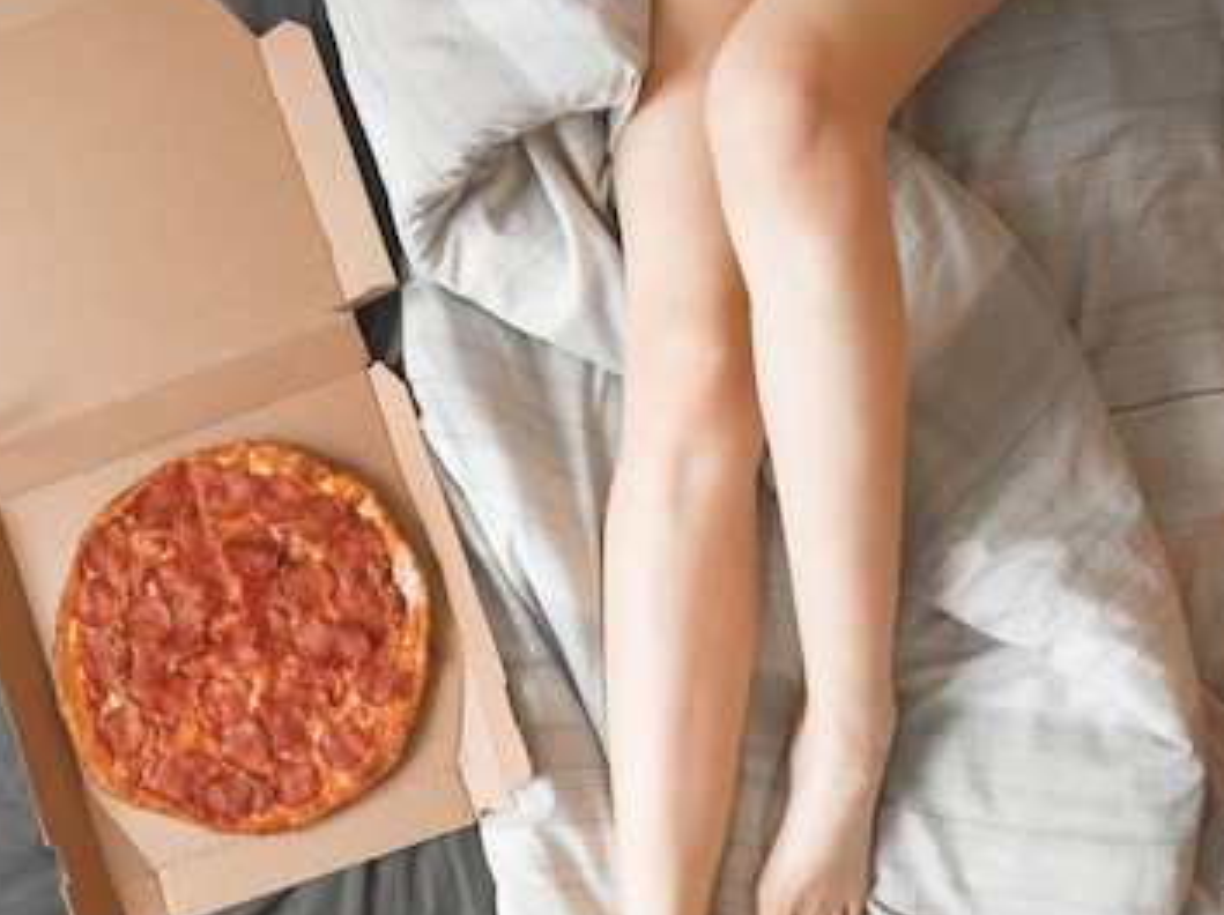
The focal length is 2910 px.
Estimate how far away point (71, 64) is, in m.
2.003
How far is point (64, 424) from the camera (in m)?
1.975
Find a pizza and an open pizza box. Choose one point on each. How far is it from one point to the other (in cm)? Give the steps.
Pizza: at (244, 639), depth ≈ 194.6 cm
Open pizza box: at (150, 341), depth ≈ 197.7 cm
Offset across the image ≈ 21.5 cm
Depth offset = 197.7 - 194.6 = 3.1 cm
Straight-line distance = √(offset across the image² + depth offset²) = √(21.5² + 3.1²) = 21.7 cm
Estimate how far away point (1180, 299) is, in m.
1.872
